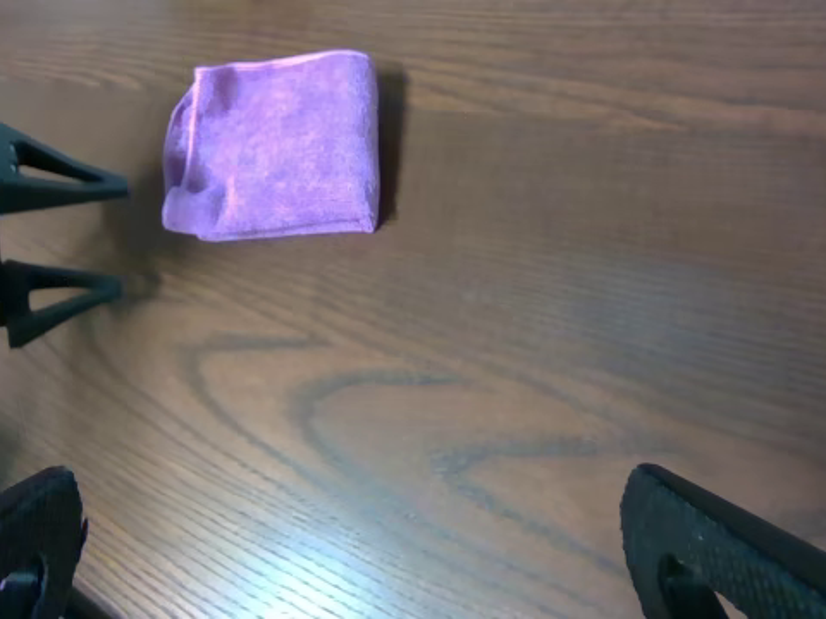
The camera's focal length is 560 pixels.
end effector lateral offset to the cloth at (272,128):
left by 0.050 metres
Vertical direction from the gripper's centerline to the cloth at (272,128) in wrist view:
up
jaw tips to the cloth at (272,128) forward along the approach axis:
0.325 metres
